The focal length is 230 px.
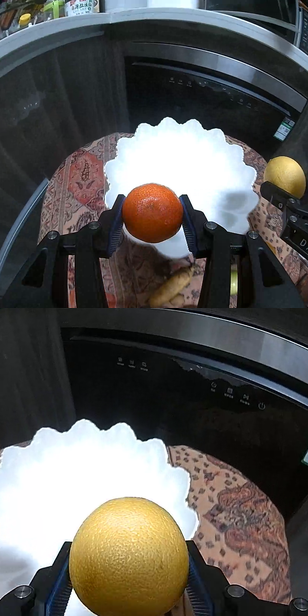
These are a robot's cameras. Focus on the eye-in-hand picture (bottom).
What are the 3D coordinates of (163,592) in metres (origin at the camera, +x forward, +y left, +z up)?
(0.079, -0.005, -0.048)

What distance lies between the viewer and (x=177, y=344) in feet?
1.16

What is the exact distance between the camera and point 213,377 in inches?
13.89

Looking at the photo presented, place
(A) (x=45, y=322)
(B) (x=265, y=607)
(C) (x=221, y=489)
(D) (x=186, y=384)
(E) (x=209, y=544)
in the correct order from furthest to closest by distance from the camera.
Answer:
(A) (x=45, y=322), (D) (x=186, y=384), (C) (x=221, y=489), (E) (x=209, y=544), (B) (x=265, y=607)

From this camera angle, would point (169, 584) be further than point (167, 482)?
No

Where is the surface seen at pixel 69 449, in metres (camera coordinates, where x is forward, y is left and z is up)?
(0.339, 0.127, 0.020)

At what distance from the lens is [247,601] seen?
0.06 m

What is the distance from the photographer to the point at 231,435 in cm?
40.2

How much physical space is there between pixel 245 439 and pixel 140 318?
27.3 centimetres

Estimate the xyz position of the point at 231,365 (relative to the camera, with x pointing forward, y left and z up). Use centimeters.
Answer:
(32.9, -12.1, 15.0)

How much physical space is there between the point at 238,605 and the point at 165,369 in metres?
0.39

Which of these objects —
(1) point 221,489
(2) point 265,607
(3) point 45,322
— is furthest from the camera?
(3) point 45,322

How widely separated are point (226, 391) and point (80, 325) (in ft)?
1.06

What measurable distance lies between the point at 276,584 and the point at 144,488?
222 millimetres

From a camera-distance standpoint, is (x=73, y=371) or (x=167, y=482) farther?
(x=73, y=371)

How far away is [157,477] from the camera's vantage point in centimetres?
30.5

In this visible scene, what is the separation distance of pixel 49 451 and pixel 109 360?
23.4 centimetres

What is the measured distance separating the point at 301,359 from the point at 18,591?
363 millimetres

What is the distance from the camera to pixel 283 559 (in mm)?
266

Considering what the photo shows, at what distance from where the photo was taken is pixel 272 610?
0.206 ft

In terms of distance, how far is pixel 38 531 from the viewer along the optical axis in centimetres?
27.9

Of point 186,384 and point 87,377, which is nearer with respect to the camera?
point 186,384

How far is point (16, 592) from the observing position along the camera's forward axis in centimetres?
6.1
